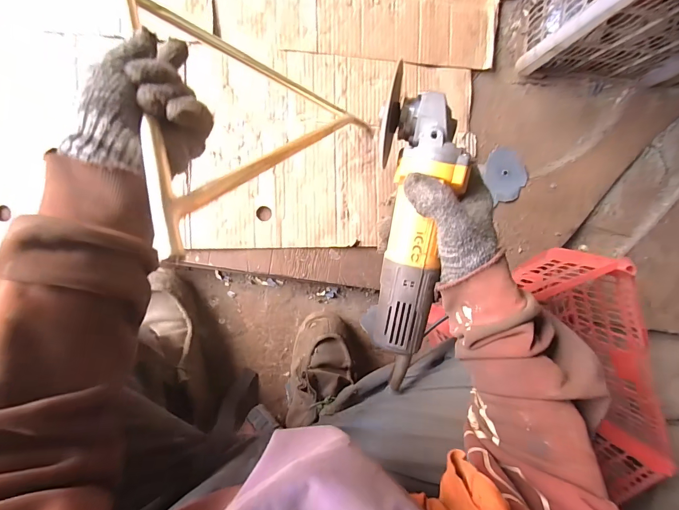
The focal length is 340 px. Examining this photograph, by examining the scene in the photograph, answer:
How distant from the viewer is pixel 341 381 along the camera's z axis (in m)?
0.59

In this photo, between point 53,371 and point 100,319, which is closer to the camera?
point 53,371

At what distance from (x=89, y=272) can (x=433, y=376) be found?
0.37 meters

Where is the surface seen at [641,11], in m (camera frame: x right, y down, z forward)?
(0.429, -0.345, 0.494)

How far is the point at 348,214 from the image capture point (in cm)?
60.9

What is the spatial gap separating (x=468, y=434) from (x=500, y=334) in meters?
0.11

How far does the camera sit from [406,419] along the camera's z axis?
0.41 m

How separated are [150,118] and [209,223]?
0.984 feet

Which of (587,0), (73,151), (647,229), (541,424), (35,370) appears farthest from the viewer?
(647,229)

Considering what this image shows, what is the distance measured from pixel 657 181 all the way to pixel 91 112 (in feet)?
3.04

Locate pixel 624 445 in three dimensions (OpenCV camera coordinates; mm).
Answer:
(560, 375, 667)

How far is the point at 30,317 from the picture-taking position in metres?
0.22

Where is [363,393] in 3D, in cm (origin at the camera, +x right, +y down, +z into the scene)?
(3.7, 21.4, 52.5)

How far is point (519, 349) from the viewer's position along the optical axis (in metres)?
0.31

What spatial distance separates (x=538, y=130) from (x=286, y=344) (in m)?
0.63

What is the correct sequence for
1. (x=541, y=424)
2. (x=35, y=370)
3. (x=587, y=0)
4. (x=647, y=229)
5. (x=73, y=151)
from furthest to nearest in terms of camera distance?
(x=647, y=229) → (x=587, y=0) → (x=541, y=424) → (x=73, y=151) → (x=35, y=370)

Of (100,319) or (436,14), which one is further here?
(436,14)

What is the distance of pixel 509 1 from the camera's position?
628mm

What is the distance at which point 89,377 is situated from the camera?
0.815 feet

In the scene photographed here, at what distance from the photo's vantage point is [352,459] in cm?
21.2

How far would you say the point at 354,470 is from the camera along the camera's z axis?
200 millimetres

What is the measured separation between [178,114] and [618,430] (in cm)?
92.0

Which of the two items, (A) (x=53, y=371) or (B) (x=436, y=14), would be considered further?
(B) (x=436, y=14)
